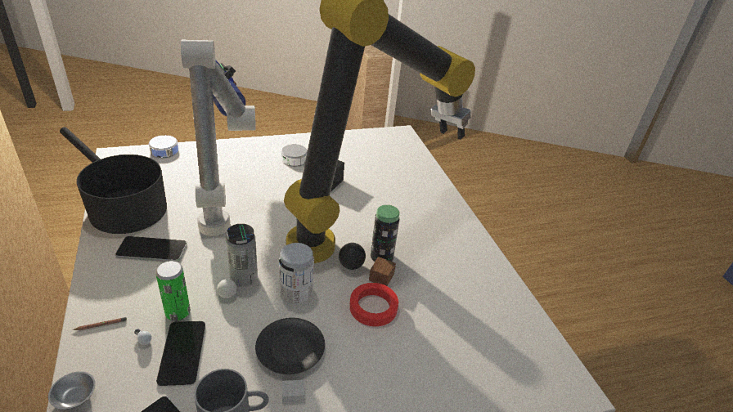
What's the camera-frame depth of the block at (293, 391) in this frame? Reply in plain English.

Measured from the camera, the block at (293, 391) is 0.99 meters away.

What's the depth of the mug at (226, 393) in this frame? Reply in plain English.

Measured from the camera, the mug at (226, 393) is 0.99 meters away.

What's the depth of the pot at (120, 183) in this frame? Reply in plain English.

Measured from the camera, the pot at (120, 183) is 1.44 meters away.

